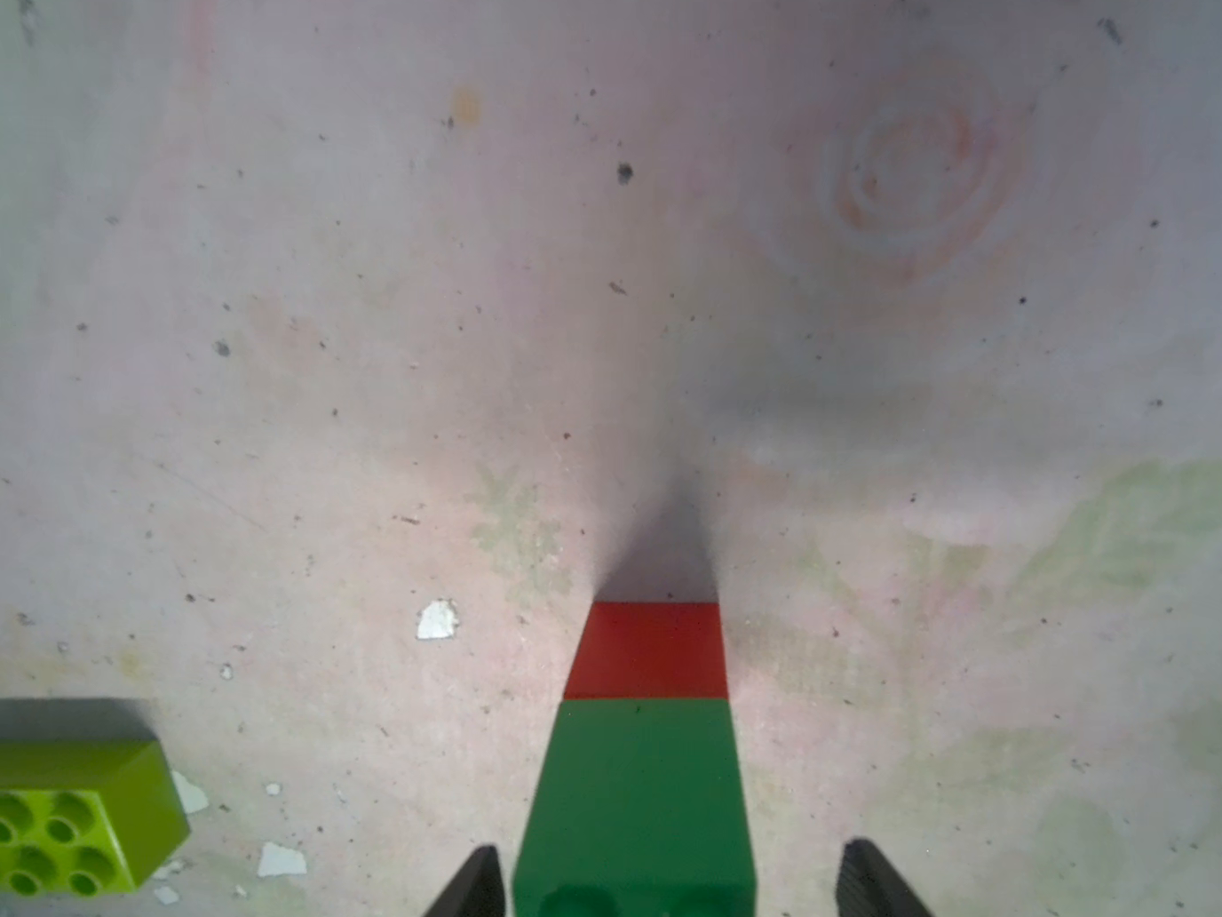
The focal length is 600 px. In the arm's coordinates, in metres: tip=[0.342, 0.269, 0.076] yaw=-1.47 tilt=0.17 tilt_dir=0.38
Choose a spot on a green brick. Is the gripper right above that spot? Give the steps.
Green brick: at (634, 803)
Where the gripper would land: (664, 865)
Gap right in the picture ≈ -0.004 m
Gap up in the picture ≈ 0.016 m
Picture right, in the arm's axes = (cos(yaw), sin(yaw)) = (cos(-1.47), sin(-1.47)) = (0.101, -0.995)
Picture up, in the arm's axes = (-sin(yaw), cos(yaw)) = (0.995, 0.101)
Move = gap right × picture right + gap up × picture up = -0.004 × (0.101, -0.995) + 0.016 × (0.995, 0.101) = (0.016, 0.006) m
New position = tip + move = (0.342, 0.269) + (0.016, 0.006) = (0.358, 0.275) m
Length of the move = √(0.016² + 0.006²) = 0.017 m
Lined up (within 0.02 m)? 0.017 < 0.02, so yes
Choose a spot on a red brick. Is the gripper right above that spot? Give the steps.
Red brick: at (649, 650)
Where the gripper would land: (664, 865)
Gap right in the picture ≈ -0.004 m
Gap up in the picture ≈ 0.016 m
Picture right, in the arm's axes = (cos(yaw), sin(yaw)) = (cos(-1.47), sin(-1.47)) = (0.101, -0.995)
Picture up, in the arm's axes = (-sin(yaw), cos(yaw)) = (0.995, 0.101)
Move = gap right × picture right + gap up × picture up = -0.004 × (0.101, -0.995) + 0.016 × (0.995, 0.101) = (0.016, 0.006) m
New position = tip + move = (0.342, 0.269) + (0.016, 0.006) = (0.358, 0.275) m
Length of the move = √(0.016² + 0.006²) = 0.017 m
Lined up (within 0.02 m)? 0.017 < 0.02, so yes
